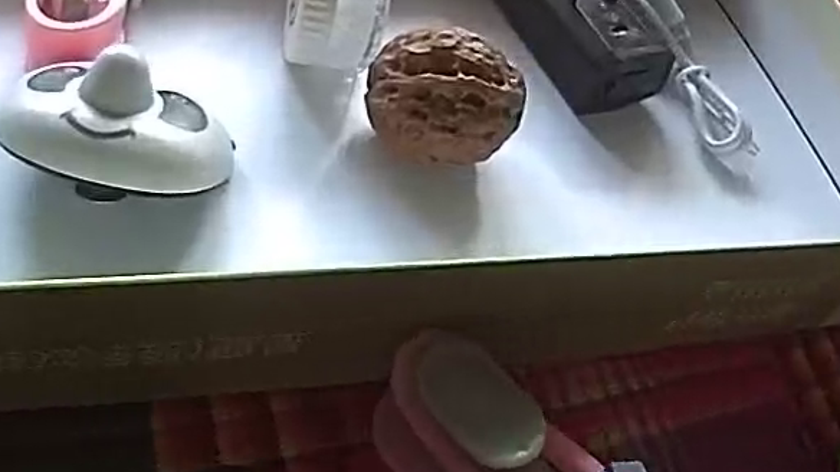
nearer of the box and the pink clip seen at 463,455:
The box
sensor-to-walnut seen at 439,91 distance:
17cm
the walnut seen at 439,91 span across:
3cm
